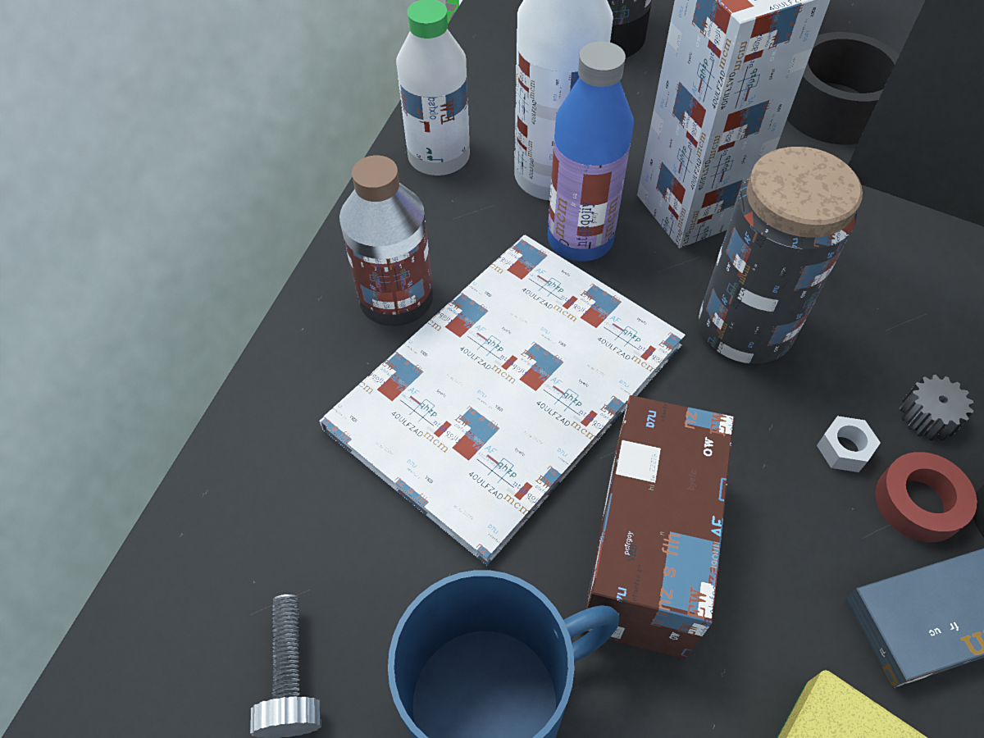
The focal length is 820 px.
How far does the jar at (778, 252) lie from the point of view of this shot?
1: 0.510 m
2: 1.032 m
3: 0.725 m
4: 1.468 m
1
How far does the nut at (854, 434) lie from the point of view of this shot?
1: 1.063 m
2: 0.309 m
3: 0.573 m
3
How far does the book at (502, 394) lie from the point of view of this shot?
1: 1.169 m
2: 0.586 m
2
